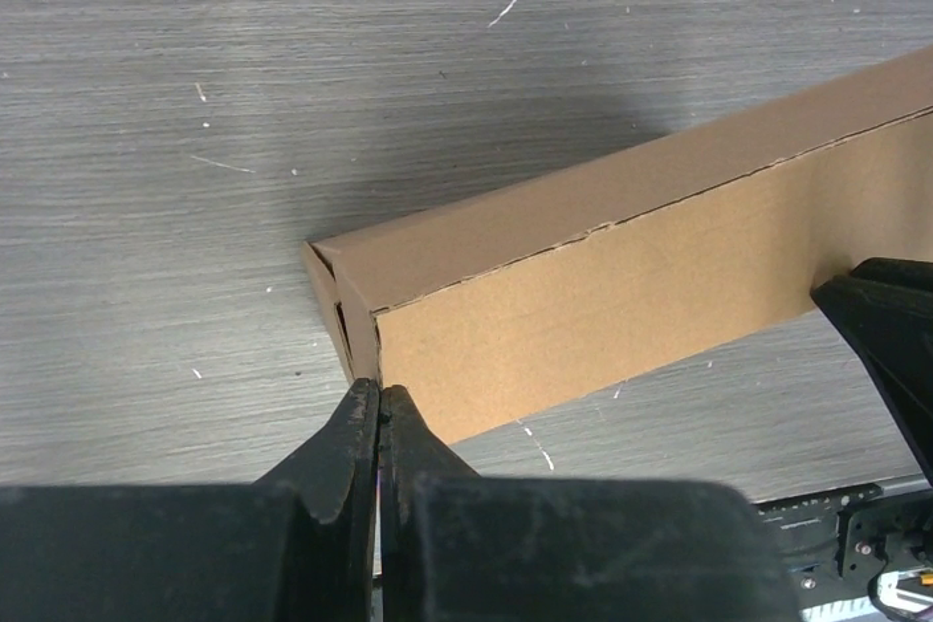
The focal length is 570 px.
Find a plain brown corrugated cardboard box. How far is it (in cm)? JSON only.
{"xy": [524, 295], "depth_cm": 19.1}
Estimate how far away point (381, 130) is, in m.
0.35
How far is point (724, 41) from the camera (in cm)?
37.6
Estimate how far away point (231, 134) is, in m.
0.33
